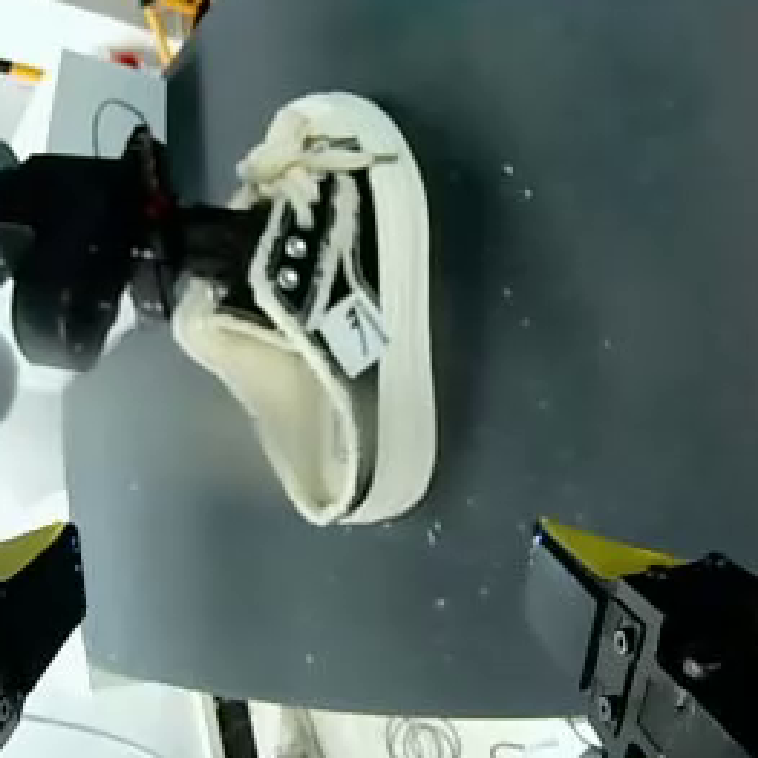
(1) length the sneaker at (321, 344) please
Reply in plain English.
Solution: That's around 239 mm.
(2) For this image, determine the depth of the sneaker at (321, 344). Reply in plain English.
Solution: Somewhere near 296 mm.
